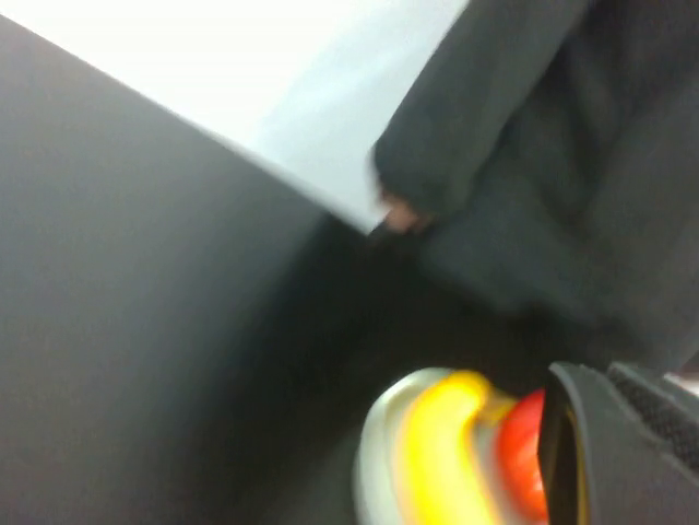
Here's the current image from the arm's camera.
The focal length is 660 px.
Taking the spot at pixel (348, 461) as the reference, the spot at pixel (311, 334) is farther away by 6.8 cm.
Relative to the camera, the spot at pixel (293, 372) sits at a depth of 38.3 cm.
The spot at pixel (370, 440) is at a depth of 36.7 cm.
The direct distance between the spot at pixel (293, 372) and the spot at pixel (348, 461) works out to 6.0 cm.
